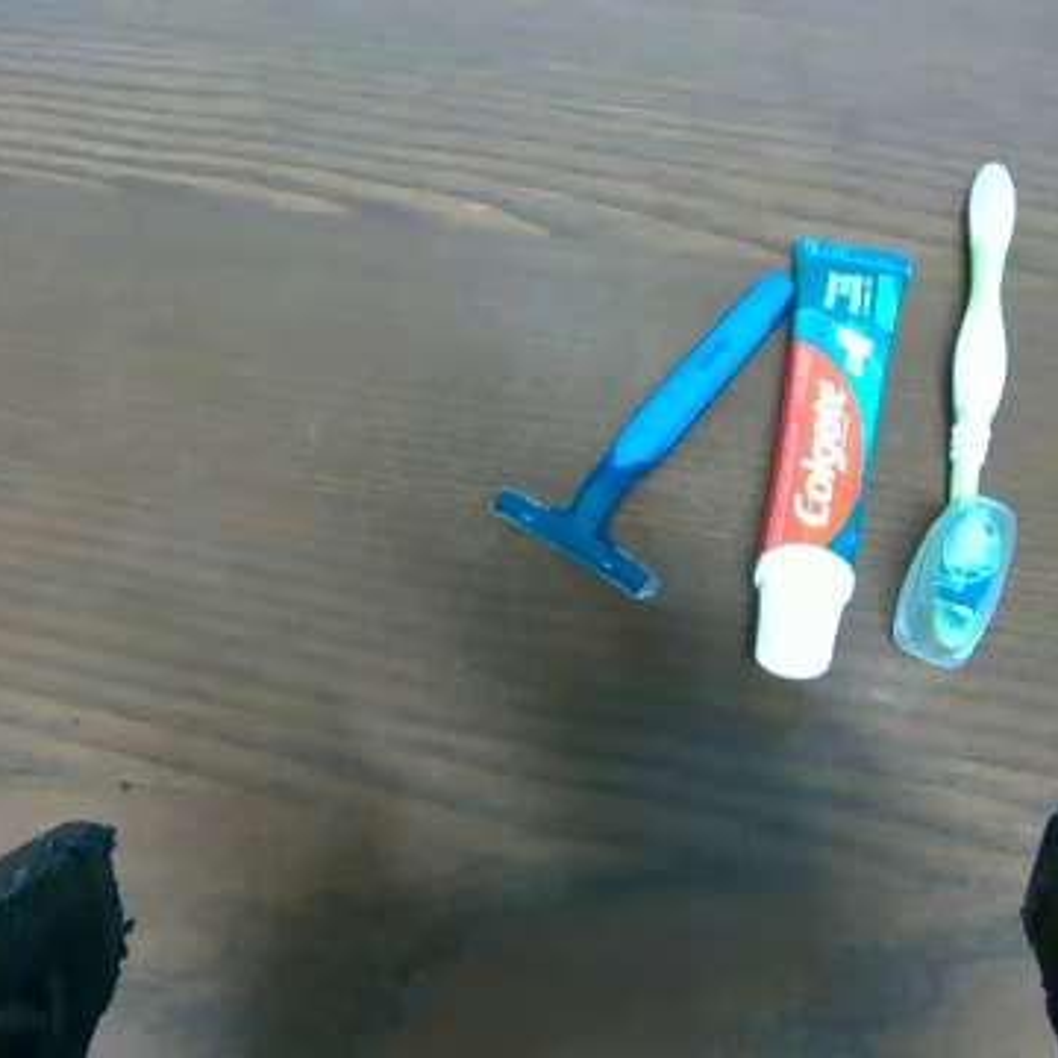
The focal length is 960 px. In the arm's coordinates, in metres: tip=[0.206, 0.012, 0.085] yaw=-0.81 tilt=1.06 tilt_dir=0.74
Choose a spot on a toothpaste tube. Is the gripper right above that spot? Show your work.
Toothpaste tube: pixel (853, 280)
Where the gripper would land: (522, 1010)
Error right in the image ≈ 0.089 m
Error up in the image ≈ 0.186 m
Image right, in the arm's axes = (cos(yaw), sin(yaw)) = (cos(-0.81), sin(-0.81)) = (0.689, -0.724)
Image up, in the arm's axes = (-sin(yaw), cos(yaw)) = (0.724, 0.689)
Move = error right × image right + error up × image up = 0.089 × (0.689, -0.724) + 0.186 × (0.724, 0.689) = (0.196, 0.064) m
Target = tip + move = (0.206, 0.012) + (0.196, 0.064) = (0.402, 0.076) m
Length of the move = √(0.196² + 0.064²) = 0.206 m
Lined up (within 0.02 m)? 0.206 ≥ 0.02, so no
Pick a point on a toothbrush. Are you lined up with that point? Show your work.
Toothbrush: pixel (991, 201)
Where the gripper would land: (522, 1010)
Error right in the image ≈ 0.141 m
Error up in the image ≈ 0.229 m
Image right, in the arm's axes = (cos(yaw), sin(yaw)) = (cos(-0.81), sin(-0.81)) = (0.689, -0.724)
Image up, in the arm's axes = (-sin(yaw), cos(yaw)) = (0.724, 0.689)
Move = error right × image right + error up × image up = 0.141 × (0.689, -0.724) + 0.229 × (0.724, 0.689) = (0.263, 0.056) m
Target = tip + move = (0.206, 0.012) + (0.263, 0.056) = (0.469, 0.068) m
Length of the move = √(0.263² + 0.056²) = 0.269 m
Lined up (within 0.02 m)? 0.269 ≥ 0.02, so no
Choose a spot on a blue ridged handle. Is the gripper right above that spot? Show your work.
Blue ridged handle: pixel (662, 421)
Where the gripper would land: (522, 1010)
Error right in the image ≈ 0.030 m
Error up in the image ≈ 0.129 m
Image right, in the arm's axes = (cos(yaw), sin(yaw)) = (cos(-0.81), sin(-0.81)) = (0.689, -0.724)
Image up, in the arm's axes = (-sin(yaw), cos(yaw)) = (0.724, 0.689)
Move = error right × image right + error up × image up = 0.030 × (0.689, -0.724) + 0.129 × (0.724, 0.689) = (0.114, 0.067) m
Target = tip + move = (0.206, 0.012) + (0.114, 0.067) = (0.320, 0.079) m
Length of the move = √(0.114² + 0.067²) = 0.132 m
Lined up (within 0.02 m)? 0.132 ≥ 0.02, so no
